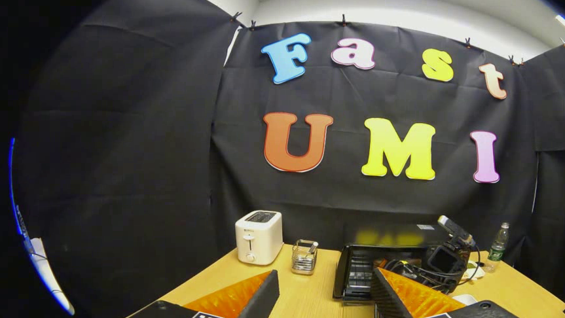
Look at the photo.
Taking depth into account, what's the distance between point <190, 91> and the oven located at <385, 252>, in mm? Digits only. 946
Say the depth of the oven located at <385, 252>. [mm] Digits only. 347
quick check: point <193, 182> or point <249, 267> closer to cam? point <249, 267>
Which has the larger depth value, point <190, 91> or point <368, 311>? point <190, 91>
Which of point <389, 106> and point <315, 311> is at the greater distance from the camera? point <389, 106>
